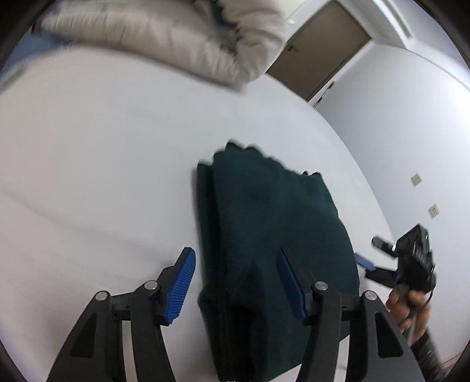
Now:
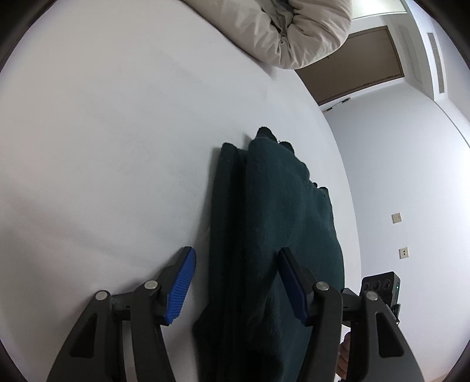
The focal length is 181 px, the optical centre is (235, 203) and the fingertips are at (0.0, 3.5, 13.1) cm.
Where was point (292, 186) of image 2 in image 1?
[263, 180]
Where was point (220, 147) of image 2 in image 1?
[196, 168]
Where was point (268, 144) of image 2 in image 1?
[228, 154]
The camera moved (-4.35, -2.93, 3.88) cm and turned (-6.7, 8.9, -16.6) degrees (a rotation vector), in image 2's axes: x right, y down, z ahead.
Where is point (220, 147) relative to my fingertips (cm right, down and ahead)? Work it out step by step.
Same point in image 1: (196, 168)
Lens distortion: small
Corrected for the turn = (196, 168) rotated by (6.7, -8.9, 16.6) degrees = (180, 129)
Shift in x = 180 - 220 = -40 px
Pixels from centre = 180 - 235 = -55 px
Depth = (focal length × move right - pixels from centre × move ahead) / shift = (181 × (-4.35) - (-55) × 3.88) / (-40) = (-787.35 - (-213.4)) / (-40) = -573.95 / (-40) = 14.3 cm
Right of the camera ≈ -1.3 cm
Down from the camera ≈ -4.6 cm
From the fingertips = (right, down, depth) - fingertips = (-1.3, -4.6, 14.3) - (0.0, 3.5, 13.1) = (-1.3, -8.1, 1.2) cm
Between the fingers? no
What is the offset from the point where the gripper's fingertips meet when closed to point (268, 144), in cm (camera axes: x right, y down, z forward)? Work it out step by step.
Same point in image 1: (228, 154)
Lens distortion: small
Corrected for the turn = (228, 154) rotated by (6.7, -8.9, 16.6) degrees = (217, 126)
Shift in x = 217 - 268 = -51 px
Pixels from centre = 217 - 235 = -18 px
Depth = (focal length × move right - pixels from centre × move ahead) / shift = (181 × (-4.35) - (-18) × 3.88) / (-51) = (-787.35 - (-69.84)) / (-51) = -717.51 / (-51) = 14.1 cm
Right of the camera ≈ 2.7 cm
Down from the camera ≈ -4.8 cm
From the fingertips = (right, down, depth) - fingertips = (2.7, -4.8, 14.1) - (0.0, 3.5, 13.1) = (2.7, -8.3, 1.0) cm
Between the fingers? no
